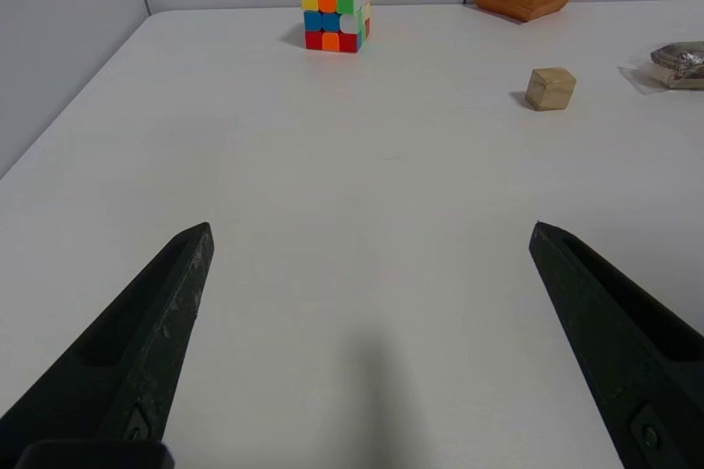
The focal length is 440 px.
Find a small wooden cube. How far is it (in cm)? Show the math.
Position in the image: (549, 88)
Edge pixels: (543, 111), (557, 66)
Size in the image = √((557 − 543)² + (111 − 66)²) = 47 px
Actual size ≈ 3.8 cm
Distance = focal length × actual size ÷ size in the image = 440 × 3.8 ÷ 47 = 35.6 cm
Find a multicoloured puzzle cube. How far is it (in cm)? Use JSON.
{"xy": [337, 23], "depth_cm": 45.1}
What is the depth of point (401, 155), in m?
0.336
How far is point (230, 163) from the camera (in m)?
0.340
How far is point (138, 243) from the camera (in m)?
0.282
